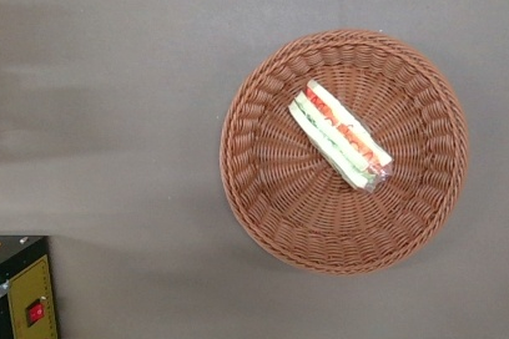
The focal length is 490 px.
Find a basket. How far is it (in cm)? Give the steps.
Position in the image: (262, 202)
Edge pixels: (220, 152), (467, 152)
Apparent size = 467 − 220 = 247 px
True size ≈ 29.2 cm
Distance = focal length × true size / apparent size = 490 × 29.2 / 247 = 57.9 cm
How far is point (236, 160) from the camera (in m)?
0.59
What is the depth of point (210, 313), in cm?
68.1
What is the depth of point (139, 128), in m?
0.62
